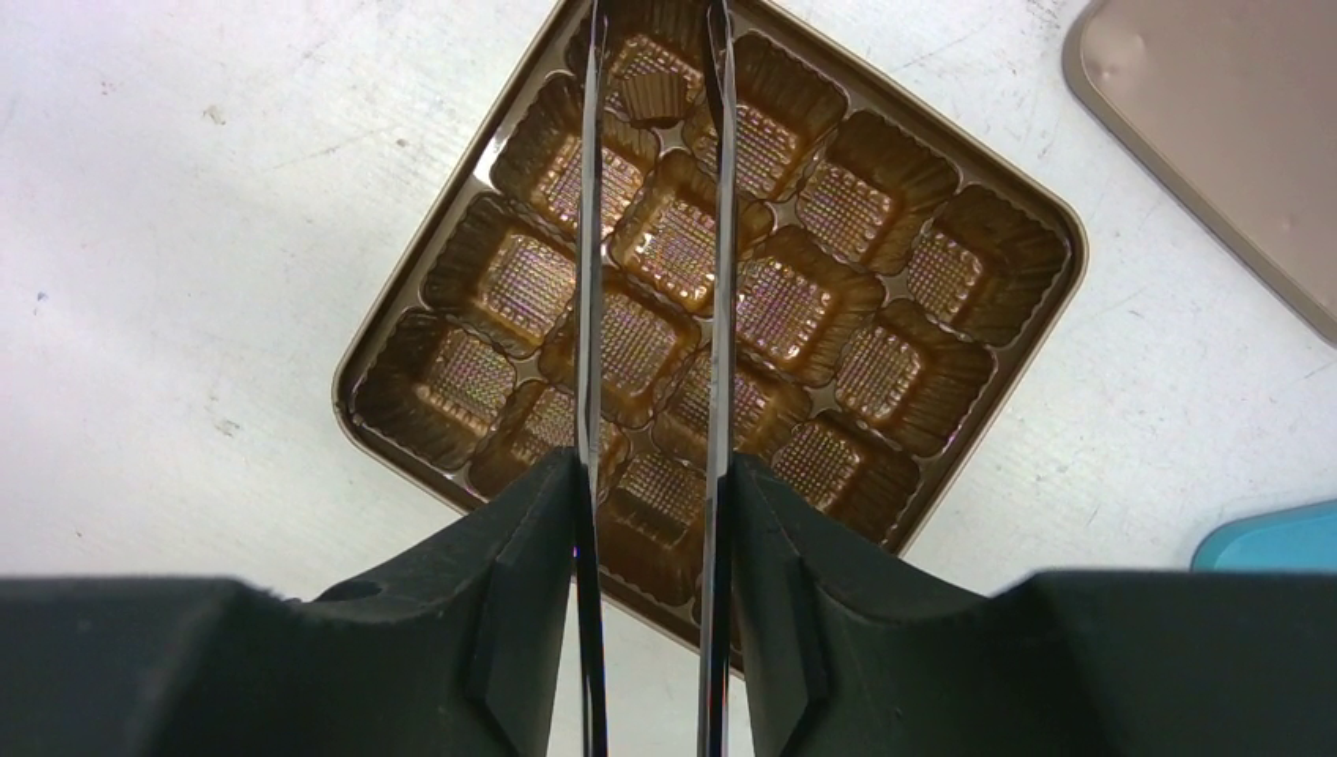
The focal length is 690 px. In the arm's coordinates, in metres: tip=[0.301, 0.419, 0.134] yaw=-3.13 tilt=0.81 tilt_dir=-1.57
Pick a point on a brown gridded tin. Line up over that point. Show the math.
Brown gridded tin: pixel (946, 268)
Where the gripper would land: (651, 408)
Error right in the image ~ 0.110 m
Error up in the image ~ 0.053 m
Image right, in the arm's axes = (cos(yaw), sin(yaw)) = (cos(-3.13), sin(-3.13)) = (-1.000, -0.012)
Image up, in the arm's axes = (-sin(yaw), cos(yaw)) = (0.012, -1.000)
Move = error right * image right + error up * image up = 0.110 * (-1.000, -0.012) + 0.053 * (0.012, -1.000) = (-0.109, -0.054) m
Goal = tip + move = (0.301, 0.419) + (-0.109, -0.054) = (0.192, 0.365) m
Distance to move = sqrt((-0.109)**2 + (-0.054)**2) = 0.122 m
Lined up before the move (within 0.02 m)? 0.122 >= 0.02, so no
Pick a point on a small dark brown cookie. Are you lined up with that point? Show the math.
Small dark brown cookie: pixel (650, 98)
Where the gripper would land: (651, 408)
Error right in the image ~ -0.001 m
Error up in the image ~ 0.109 m
Image right, in the arm's axes = (cos(yaw), sin(yaw)) = (cos(-3.13), sin(-3.13)) = (-1.000, -0.012)
Image up, in the arm's axes = (-sin(yaw), cos(yaw)) = (0.012, -1.000)
Move = error right * image right + error up * image up = -0.001 * (-1.000, -0.012) + 0.109 * (0.012, -1.000) = (0.002, -0.109) m
Goal = tip + move = (0.301, 0.419) + (0.002, -0.109) = (0.303, 0.310) m
Distance to move = sqrt(0.002**2 + (-0.109)**2) = 0.109 m
Lined up (within 0.02 m)? 0.109 >= 0.02, so no
